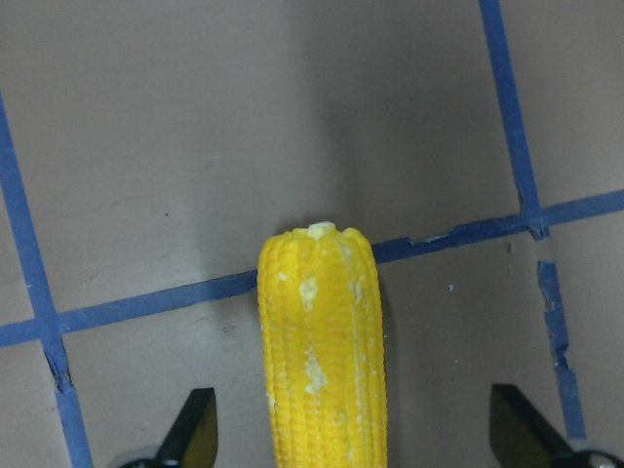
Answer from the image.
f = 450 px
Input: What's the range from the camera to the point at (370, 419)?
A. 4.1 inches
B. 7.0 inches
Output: B
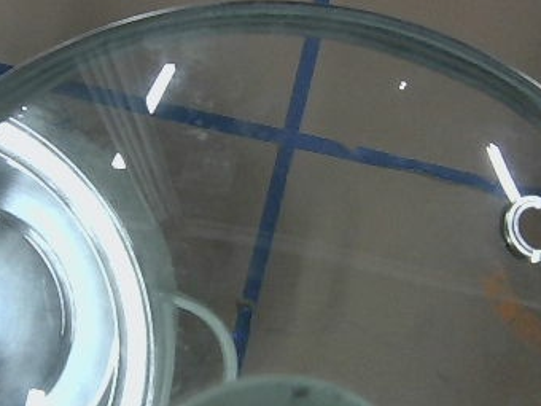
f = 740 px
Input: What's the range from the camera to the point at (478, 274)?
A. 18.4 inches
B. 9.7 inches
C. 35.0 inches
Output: A
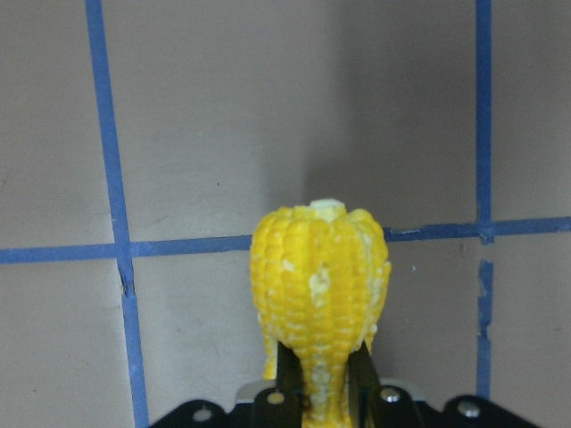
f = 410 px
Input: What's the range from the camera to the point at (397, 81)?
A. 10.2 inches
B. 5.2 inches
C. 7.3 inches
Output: A
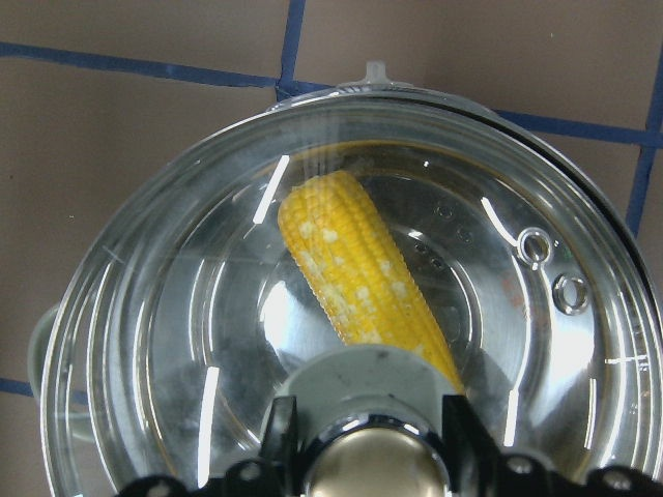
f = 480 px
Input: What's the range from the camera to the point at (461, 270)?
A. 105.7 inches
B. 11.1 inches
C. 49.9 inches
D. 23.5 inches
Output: B
